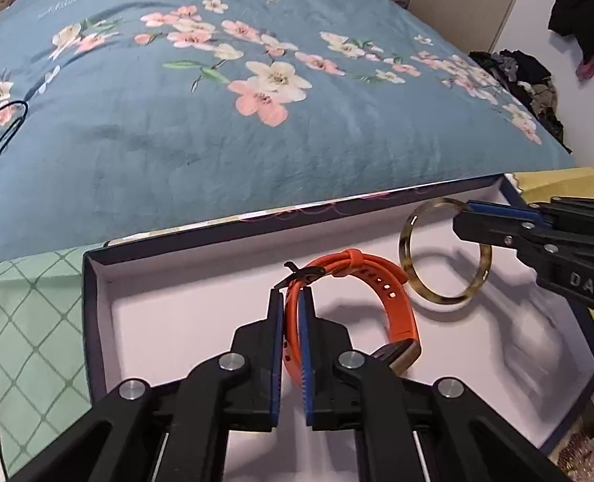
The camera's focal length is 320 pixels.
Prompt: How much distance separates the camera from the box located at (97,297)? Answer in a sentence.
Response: The box located at (97,297) lies at roughly 5 inches from the camera.

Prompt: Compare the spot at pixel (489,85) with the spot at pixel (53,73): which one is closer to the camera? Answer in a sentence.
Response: From the camera's viewpoint, the closer of the spot at pixel (489,85) and the spot at pixel (53,73) is the spot at pixel (53,73).

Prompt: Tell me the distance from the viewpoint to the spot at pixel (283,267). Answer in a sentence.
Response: In camera coordinates, the spot at pixel (283,267) has a depth of 7 inches.

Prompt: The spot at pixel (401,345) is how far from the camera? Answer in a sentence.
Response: The spot at pixel (401,345) appears at a camera distance of 5 inches.

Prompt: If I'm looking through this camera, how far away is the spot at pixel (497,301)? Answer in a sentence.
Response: In this image, the depth of the spot at pixel (497,301) is roughly 8 inches.

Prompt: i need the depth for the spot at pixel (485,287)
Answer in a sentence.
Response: The spot at pixel (485,287) is at a depth of 8 inches.

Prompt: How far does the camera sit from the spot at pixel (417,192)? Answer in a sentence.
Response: Measured from the camera, the spot at pixel (417,192) is 8 inches away.

